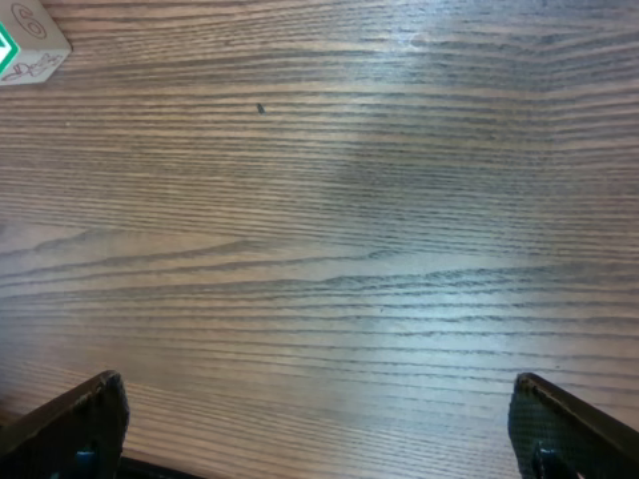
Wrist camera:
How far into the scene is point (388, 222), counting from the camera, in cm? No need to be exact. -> I'd estimate 20 cm.
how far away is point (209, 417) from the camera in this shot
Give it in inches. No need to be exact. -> Around 12 in.
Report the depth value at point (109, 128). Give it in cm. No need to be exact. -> Approximately 23 cm.
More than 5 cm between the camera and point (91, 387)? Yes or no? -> yes
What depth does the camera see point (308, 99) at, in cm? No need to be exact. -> It's about 19 cm away.
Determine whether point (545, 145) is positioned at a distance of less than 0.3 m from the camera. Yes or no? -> yes
